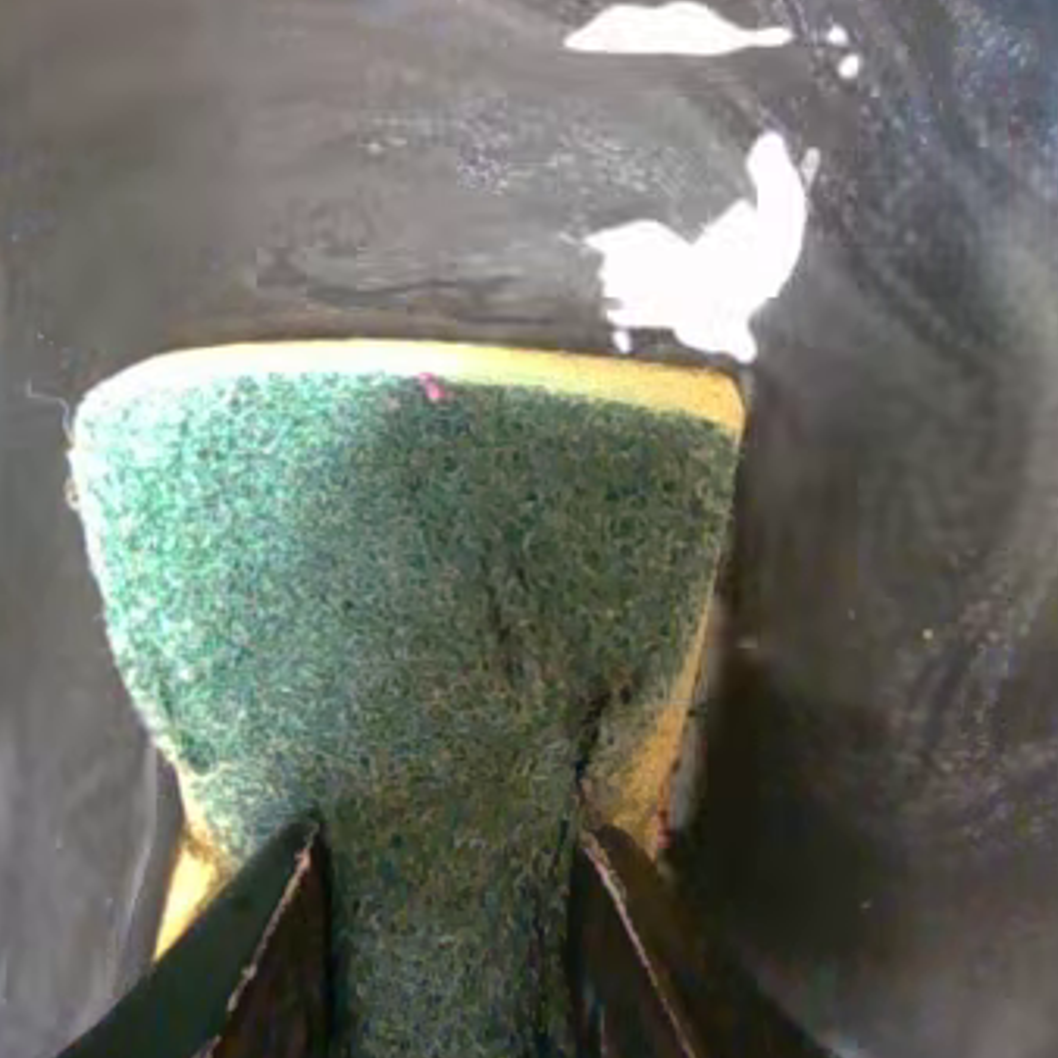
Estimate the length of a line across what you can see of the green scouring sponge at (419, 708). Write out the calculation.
True size ~ 5.5 cm
Endpoints: (126, 681), (684, 733)
Apparent size = sqrt((684 - 126)**2 + (733 - 681)**2) = 560 px
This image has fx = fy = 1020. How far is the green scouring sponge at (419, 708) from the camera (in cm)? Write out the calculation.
Distance = focal length * true size / apparent size = 1020 * 5.5 / 560 = 10.0 cm
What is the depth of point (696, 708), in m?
0.103
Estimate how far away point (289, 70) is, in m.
0.108
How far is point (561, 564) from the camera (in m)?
0.094
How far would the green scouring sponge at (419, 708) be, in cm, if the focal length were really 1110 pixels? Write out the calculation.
Distance = focal length * true size / apparent size = 1110 * 5.5 / 560 = 10.9 cm
